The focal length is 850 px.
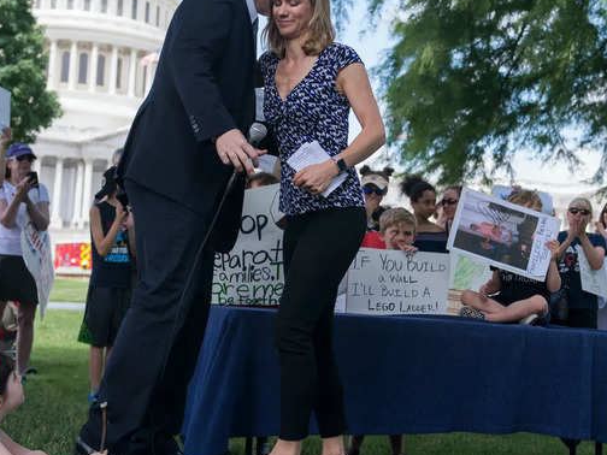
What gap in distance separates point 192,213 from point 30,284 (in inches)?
171

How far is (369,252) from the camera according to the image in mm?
4923

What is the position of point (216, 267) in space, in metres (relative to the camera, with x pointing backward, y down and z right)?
(-4.70, 0.22, -0.48)

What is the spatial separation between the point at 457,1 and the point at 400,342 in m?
7.59

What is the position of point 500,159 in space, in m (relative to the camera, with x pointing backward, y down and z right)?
(-12.72, -1.02, 2.93)

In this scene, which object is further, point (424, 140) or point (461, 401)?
point (424, 140)

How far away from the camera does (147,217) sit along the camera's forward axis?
10.5 ft

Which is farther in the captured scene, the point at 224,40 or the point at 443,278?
the point at 443,278

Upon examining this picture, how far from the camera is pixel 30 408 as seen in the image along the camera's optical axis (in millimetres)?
6005

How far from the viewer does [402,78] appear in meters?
12.0

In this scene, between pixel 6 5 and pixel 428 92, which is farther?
pixel 6 5

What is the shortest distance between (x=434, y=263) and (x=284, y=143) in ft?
6.32

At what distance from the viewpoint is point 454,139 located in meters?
12.3

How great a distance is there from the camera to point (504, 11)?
11670mm

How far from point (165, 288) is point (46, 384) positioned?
4.73 meters

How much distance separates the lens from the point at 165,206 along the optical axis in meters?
3.18

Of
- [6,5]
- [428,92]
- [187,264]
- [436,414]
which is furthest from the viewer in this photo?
[6,5]

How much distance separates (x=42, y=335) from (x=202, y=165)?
9.45 m

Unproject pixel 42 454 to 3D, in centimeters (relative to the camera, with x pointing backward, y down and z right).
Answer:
(-284, 76, -87)

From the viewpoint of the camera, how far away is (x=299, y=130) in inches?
131

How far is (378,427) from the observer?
419cm

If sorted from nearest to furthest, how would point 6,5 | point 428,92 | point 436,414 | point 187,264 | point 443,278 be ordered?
point 187,264, point 436,414, point 443,278, point 428,92, point 6,5

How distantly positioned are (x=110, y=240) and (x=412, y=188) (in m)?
2.44
